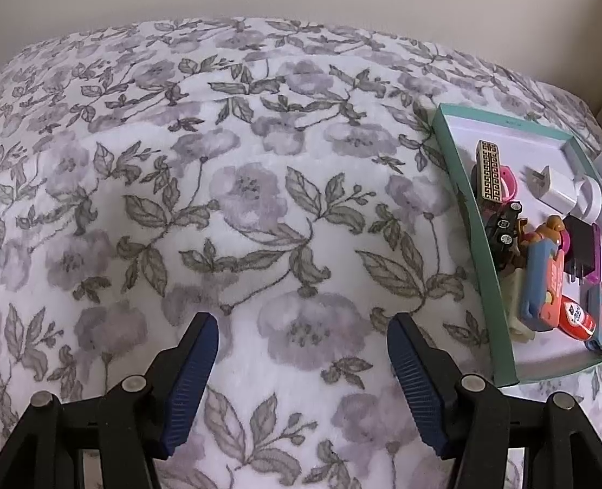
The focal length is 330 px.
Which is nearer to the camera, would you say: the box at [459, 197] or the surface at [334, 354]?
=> the surface at [334, 354]
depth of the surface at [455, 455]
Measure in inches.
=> 2.5 inches
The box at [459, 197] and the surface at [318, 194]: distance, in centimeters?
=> 13.3 centimeters
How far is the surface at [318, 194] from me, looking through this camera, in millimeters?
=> 286 millimeters
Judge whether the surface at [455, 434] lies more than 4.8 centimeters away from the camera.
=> yes
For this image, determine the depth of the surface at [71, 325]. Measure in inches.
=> 8.4 inches
